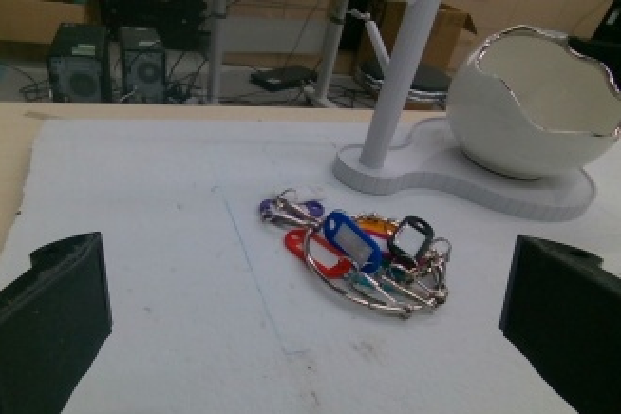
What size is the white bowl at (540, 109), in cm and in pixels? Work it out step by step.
Real span ~ 12.6 cm
Edge pixels: (476, 51), (587, 163)
Span in pixels = sqrt((587 - 476)**2 + (163 - 51)**2) = 158 px
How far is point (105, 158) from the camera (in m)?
0.314
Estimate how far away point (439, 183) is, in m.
0.346
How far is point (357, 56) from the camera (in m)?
2.589
